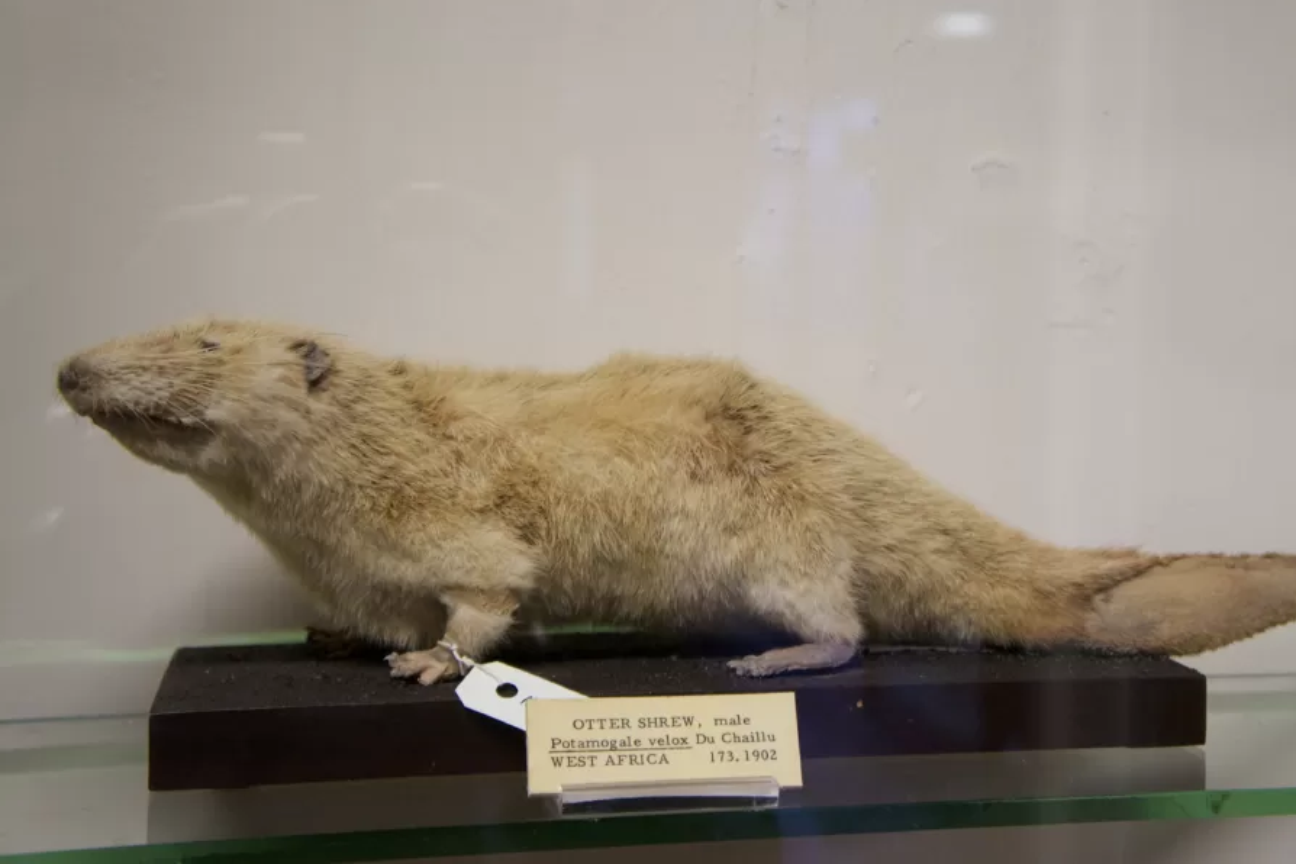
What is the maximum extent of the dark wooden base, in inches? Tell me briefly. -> 15.9 inches, roughly.
